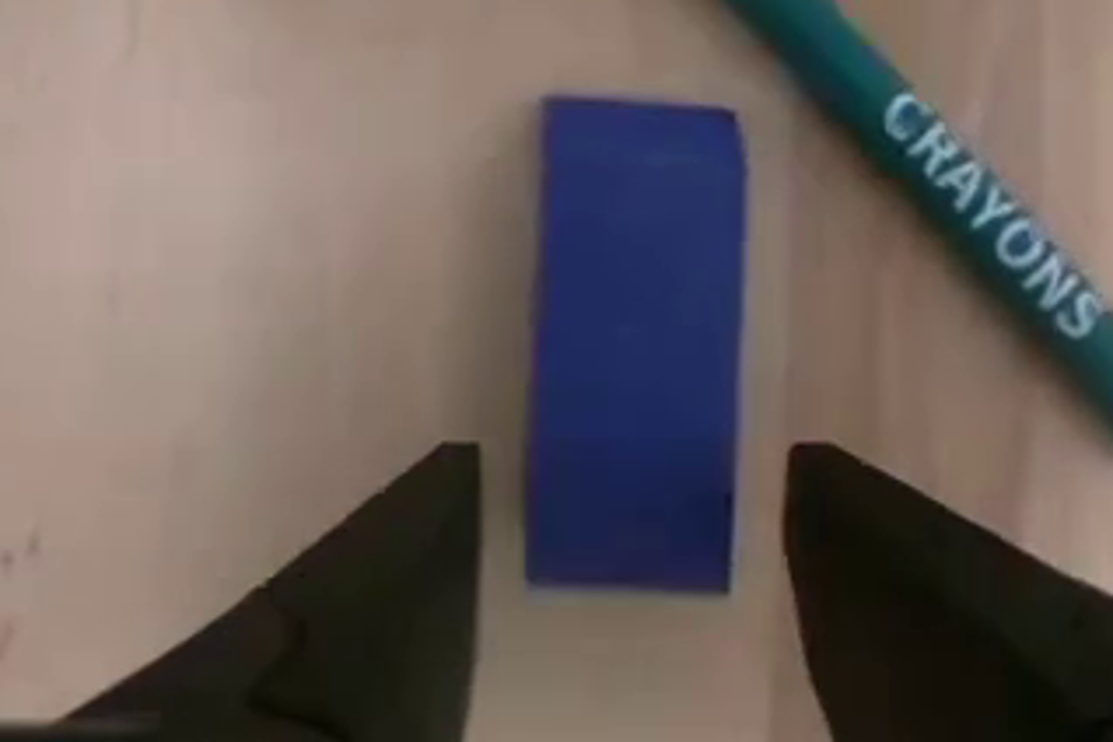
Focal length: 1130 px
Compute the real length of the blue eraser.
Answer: 4.8 centimeters.
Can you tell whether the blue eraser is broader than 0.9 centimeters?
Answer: Yes.
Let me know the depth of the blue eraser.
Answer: 11.1 centimeters.
